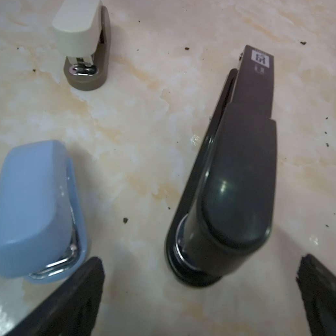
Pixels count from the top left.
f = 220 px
Operator: my fingertips and the black stapler located at column 238, row 168: how far apart? (Unit: centimetres) Reply in plain English.
Robot: That's about 4.6 cm.
Operator: Please say if the blue stapler located at column 33, row 205 is on the left or right of the tool. Reply in plain English.
Robot: Left, I think.
Operator: Please estimate the fingertips' distance from the cream stapler located at column 79, row 29. (Unit: centimetres) Reply in plain English.
Robot: Approximately 13.8 cm.
Operator: On the wrist camera, does the arm need to shift up or down to be pointed dead at the blue stapler located at column 33, row 205? Reply in plain English.
Robot: Move up in the image.
